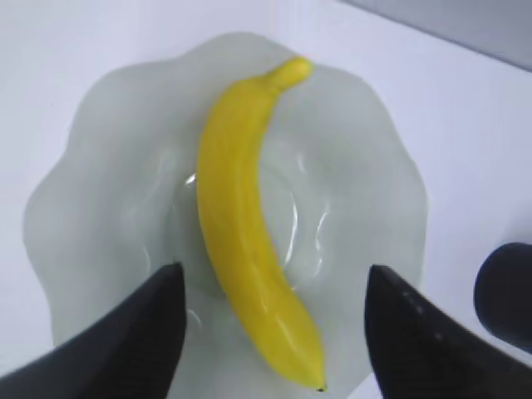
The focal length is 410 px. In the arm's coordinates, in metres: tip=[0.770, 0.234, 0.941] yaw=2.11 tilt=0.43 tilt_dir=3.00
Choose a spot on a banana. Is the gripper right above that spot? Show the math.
Banana: pixel (249, 224)
Going straight down, the gripper lands at: (212, 237)
Offset right in the image ≈ 0.022 m
Offset up in the image ≈ 0.007 m
Image right, in the arm's axes = (cos(yaw), sin(yaw)) = (cos(2.11), sin(2.11)) = (-0.513, 0.858)
Image up, in the arm's axes = (-sin(yaw), cos(yaw)) = (-0.858, -0.513)
Move = offset right × image right + offset up × image up = 0.022 × (-0.513, 0.858) + 0.007 × (-0.858, -0.513) = (-0.017, 0.015) m
Goal = tip + move = (0.770, 0.234) + (-0.017, 0.015) = (0.753, 0.249) m
Distance to move = √((-0.017)² + 0.015²) = 0.023 m
Lined up (within 0.02 m)? 0.023 ≥ 0.02, so no
